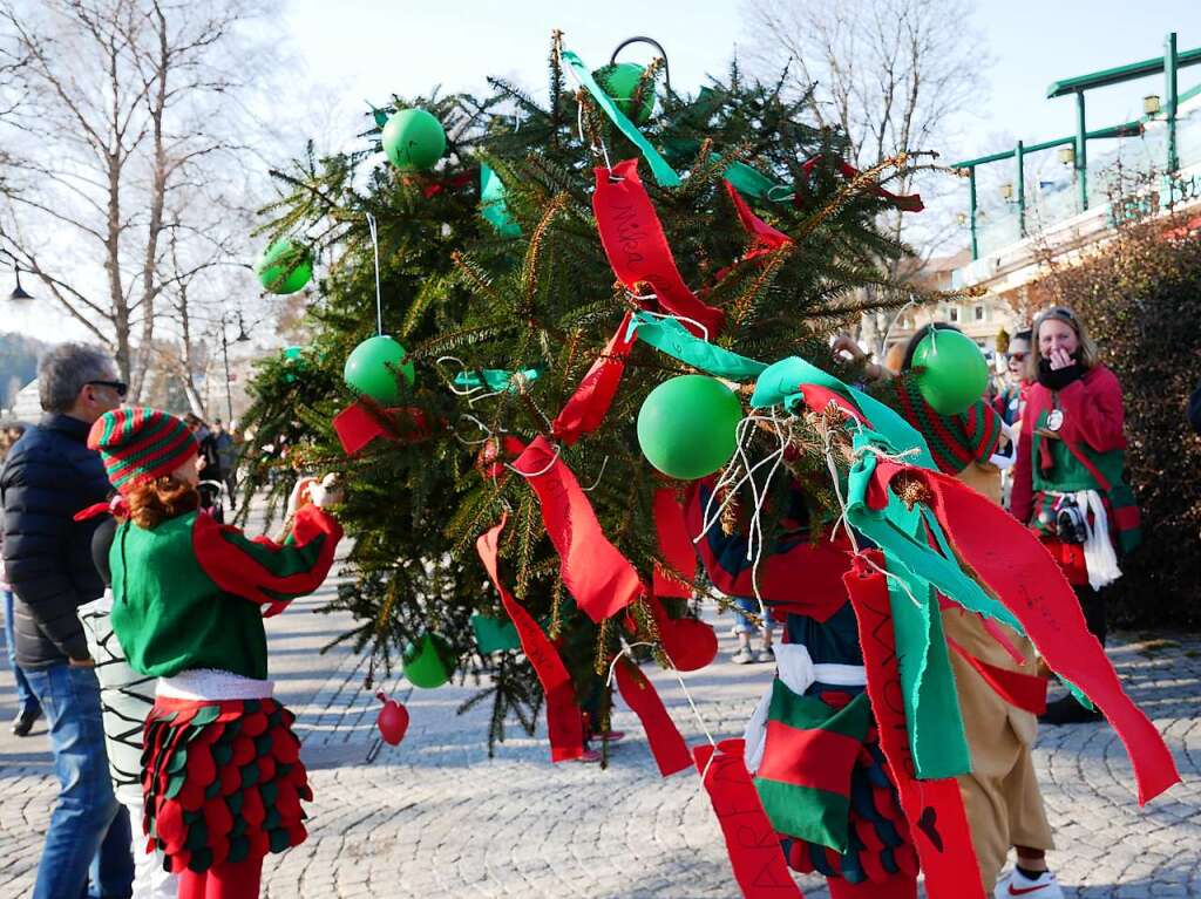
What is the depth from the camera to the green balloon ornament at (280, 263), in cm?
291.2
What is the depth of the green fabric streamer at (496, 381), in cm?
212.3
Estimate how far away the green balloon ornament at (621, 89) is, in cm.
237.1
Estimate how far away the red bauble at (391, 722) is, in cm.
335.2
